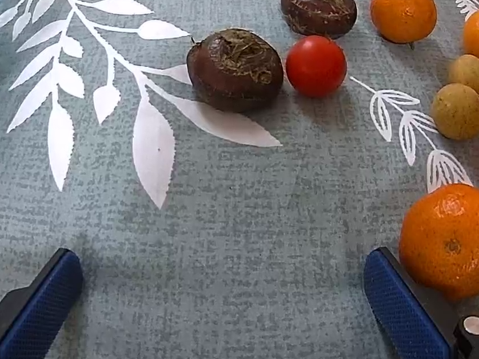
The physical width of the red tomato at (316, 64) comes out to 3 centimeters.
The width of the dark brown fruit at (234, 70) is 4 centimeters.
